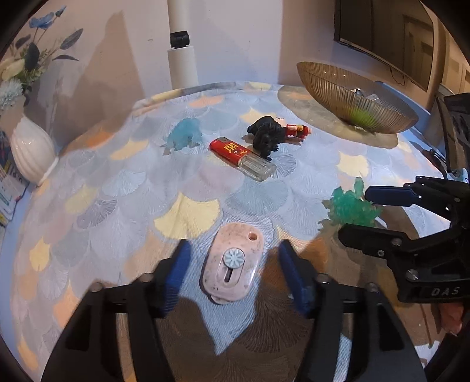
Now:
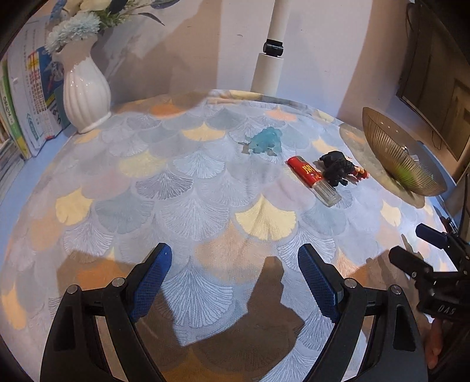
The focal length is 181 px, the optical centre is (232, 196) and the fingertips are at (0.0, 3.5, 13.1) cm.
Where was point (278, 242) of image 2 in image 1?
[198, 238]
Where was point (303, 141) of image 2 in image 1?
[229, 119]
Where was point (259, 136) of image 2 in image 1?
[173, 132]
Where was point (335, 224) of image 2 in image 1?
[271, 199]
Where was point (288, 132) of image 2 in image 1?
[210, 116]
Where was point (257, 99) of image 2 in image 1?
[179, 95]
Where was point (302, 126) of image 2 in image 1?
[228, 104]
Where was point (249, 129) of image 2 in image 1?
[169, 128]
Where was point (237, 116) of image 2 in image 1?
[157, 120]
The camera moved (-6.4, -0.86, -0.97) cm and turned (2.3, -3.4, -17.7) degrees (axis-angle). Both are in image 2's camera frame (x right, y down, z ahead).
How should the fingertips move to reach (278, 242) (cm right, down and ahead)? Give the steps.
In image 1: (198, 238)
Lens distortion: small
Without the rotation = (198, 238) rotated by (-2.3, 3.4, 17.7) degrees = (196, 234)
Shift in x = 196 - 278 = -82 px
Pixels from centre = 196 - 232 = -36 px
Depth = (focal length × move right - pixels from centre × move ahead) / shift = (181 × (-6.4) - (-36) × (-0.97)) / (-82) = (-1158.4 - 34.92) / (-82) = -1193.32 / (-82) = 14.6 cm
Right of the camera ≈ 3.8 cm
Down from the camera ≈ 3.8 cm
From the fingertips = (right, down, depth) - fingertips = (3.8, 3.8, 14.6) - (0.0, 3.5, 13.1) = (3.8, 0.3, 1.5) cm
Between the fingers? maybe
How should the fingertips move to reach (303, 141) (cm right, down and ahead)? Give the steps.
In image 1: (229, 119)
Lens distortion: too large to triangulate
Depth by eye ≈ 24.5 cm
Right of the camera ≈ 10.5 cm
Down from the camera ≈ -8.2 cm
From the fingertips = (right, down, depth) - fingertips = (10.5, -8.2, 24.5) - (0.0, 3.5, 13.1) = (10.5, -11.7, 11.4) cm
Between the fingers? no
